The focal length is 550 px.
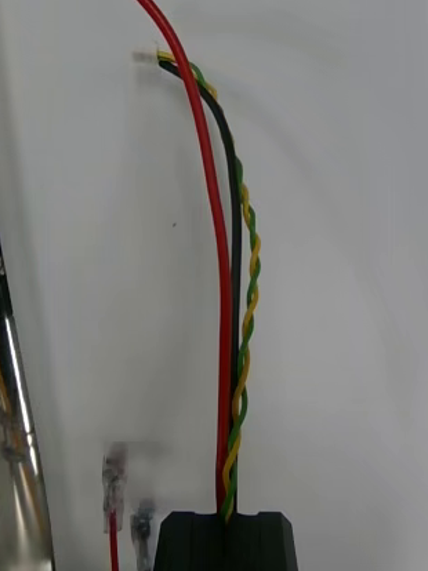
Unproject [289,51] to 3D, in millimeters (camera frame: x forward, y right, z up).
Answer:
(121, 17, 53)

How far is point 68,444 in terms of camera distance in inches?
6.82

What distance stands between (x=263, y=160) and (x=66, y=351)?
0.08m

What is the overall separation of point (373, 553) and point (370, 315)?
78 mm

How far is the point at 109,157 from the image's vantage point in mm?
138

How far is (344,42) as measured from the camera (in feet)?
0.39

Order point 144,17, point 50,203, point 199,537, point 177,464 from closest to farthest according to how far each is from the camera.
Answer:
point 199,537 → point 144,17 → point 50,203 → point 177,464

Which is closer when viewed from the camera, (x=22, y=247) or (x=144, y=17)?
(x=144, y=17)

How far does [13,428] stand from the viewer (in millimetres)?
169

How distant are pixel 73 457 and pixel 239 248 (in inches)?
3.55

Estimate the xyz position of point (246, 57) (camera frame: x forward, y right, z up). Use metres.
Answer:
(0.123, 0.007, 0.053)

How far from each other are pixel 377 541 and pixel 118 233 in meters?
0.12

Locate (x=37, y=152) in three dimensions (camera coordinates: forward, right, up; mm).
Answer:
(142, -46, 35)

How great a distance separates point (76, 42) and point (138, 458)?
0.12 meters

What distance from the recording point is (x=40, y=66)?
5.25 inches

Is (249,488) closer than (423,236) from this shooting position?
No

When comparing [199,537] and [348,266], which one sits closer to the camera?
[199,537]

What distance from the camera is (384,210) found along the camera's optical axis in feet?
0.42

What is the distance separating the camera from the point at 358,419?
150mm

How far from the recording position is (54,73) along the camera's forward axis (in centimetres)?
13.3

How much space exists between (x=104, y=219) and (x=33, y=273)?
0.091 ft

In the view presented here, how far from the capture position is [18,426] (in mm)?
171

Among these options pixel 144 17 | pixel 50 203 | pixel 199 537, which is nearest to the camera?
pixel 199 537
